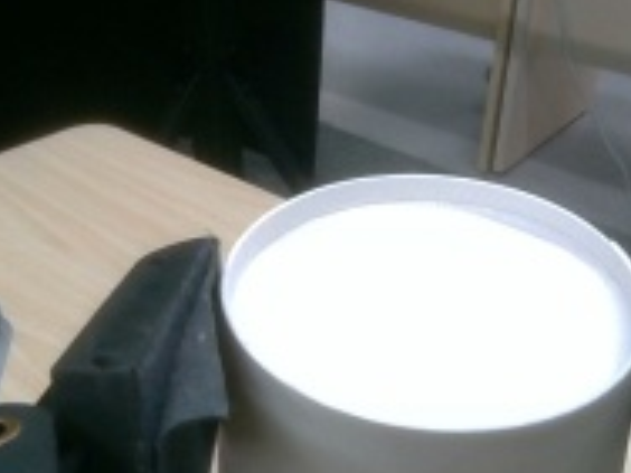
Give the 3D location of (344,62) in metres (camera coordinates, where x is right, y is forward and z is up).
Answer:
(0.088, 2.190, 0.523)

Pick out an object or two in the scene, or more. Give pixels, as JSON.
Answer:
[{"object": "top cup", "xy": [434, 323]}]

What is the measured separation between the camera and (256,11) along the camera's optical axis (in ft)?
4.213

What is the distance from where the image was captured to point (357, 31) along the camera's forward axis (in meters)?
2.411

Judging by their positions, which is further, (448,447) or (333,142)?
(333,142)

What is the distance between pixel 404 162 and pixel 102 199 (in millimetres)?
1288

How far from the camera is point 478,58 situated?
2.182 metres

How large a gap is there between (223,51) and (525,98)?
683 mm

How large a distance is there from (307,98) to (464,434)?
134.1 cm

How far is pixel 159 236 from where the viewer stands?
1.284 feet

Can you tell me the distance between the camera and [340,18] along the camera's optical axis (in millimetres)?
2517

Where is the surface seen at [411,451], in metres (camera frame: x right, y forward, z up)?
(0.009, 0.066, -0.019)

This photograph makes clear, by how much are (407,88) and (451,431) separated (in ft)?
6.640

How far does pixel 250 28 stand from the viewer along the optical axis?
4.273 feet

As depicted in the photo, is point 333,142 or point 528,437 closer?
point 528,437

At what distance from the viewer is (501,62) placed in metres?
1.531

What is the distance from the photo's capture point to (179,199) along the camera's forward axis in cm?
42.4
